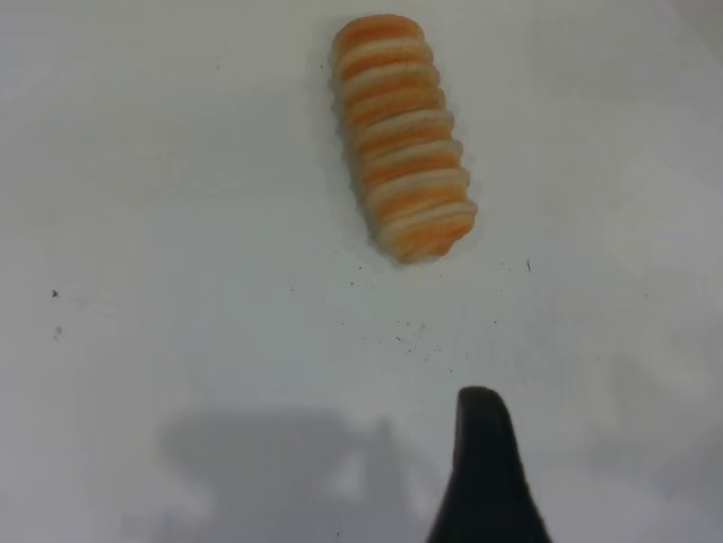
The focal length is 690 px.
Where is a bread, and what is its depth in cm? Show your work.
Position in the image: (412, 181)
Opposite edges: (349, 149), (453, 123)
Apparent span = √((453 − 349)² + (149 − 123)²) = 107 px
Real span ≈ 6.2 cm
Depth = focal length × real span ÷ apparent span = 690 × 6.2 ÷ 107 = 40.0 cm
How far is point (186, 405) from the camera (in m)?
0.381
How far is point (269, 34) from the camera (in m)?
0.433
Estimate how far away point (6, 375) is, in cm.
37.4
